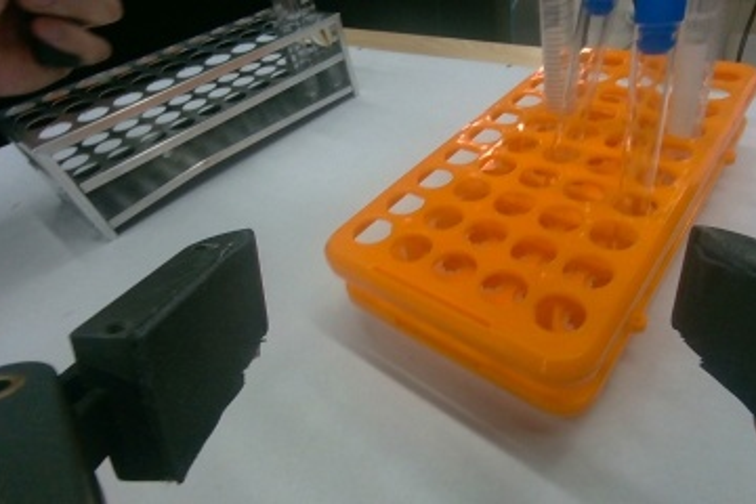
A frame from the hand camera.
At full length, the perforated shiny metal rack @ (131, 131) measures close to 24.2 cm.
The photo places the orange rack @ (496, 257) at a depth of 17.9 cm.
